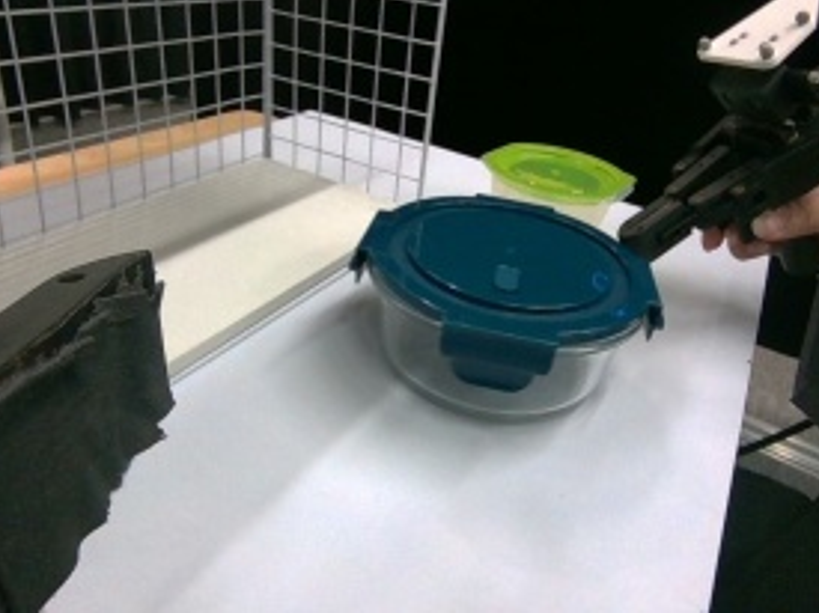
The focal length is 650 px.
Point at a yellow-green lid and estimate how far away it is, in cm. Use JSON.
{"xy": [558, 177], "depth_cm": 48.1}
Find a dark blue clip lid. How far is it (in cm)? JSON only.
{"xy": [501, 269], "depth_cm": 31.9}
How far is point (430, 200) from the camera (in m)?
0.38
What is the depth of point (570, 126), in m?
1.23
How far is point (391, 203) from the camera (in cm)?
51.1
